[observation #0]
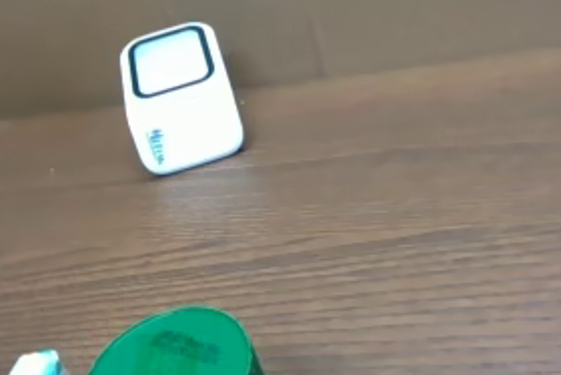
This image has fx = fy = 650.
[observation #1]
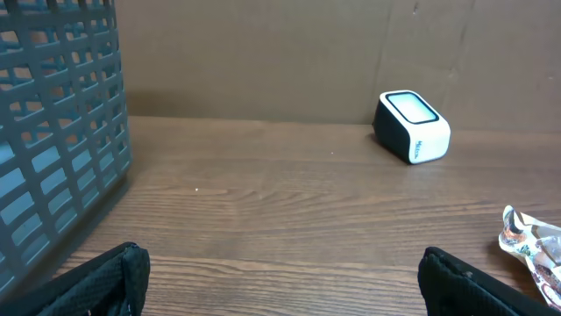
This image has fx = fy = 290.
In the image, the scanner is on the right.
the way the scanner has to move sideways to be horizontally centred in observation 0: right.
